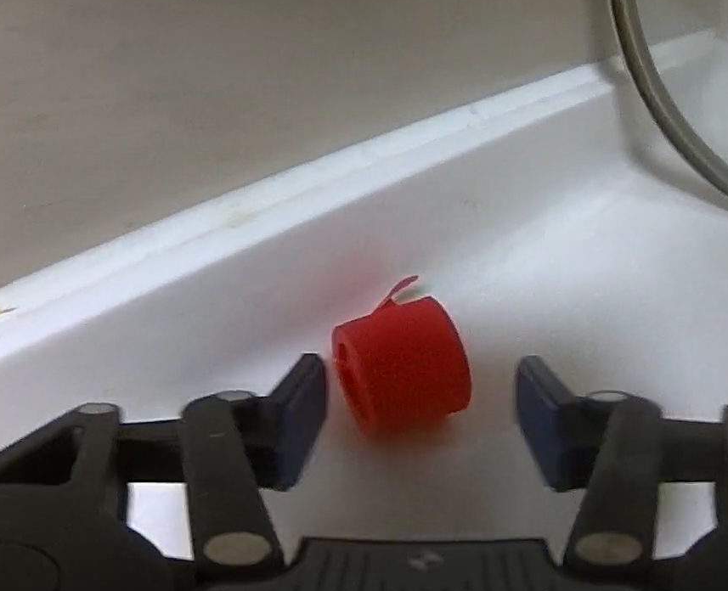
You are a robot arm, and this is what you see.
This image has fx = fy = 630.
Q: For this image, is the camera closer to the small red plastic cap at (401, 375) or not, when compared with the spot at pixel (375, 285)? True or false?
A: true
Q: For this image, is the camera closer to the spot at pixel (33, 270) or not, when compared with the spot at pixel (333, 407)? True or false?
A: true
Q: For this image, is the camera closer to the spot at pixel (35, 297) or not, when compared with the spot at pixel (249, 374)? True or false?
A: true
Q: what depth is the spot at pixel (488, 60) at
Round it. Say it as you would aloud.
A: nineteen centimetres
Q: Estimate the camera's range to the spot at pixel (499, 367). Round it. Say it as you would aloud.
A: twenty centimetres
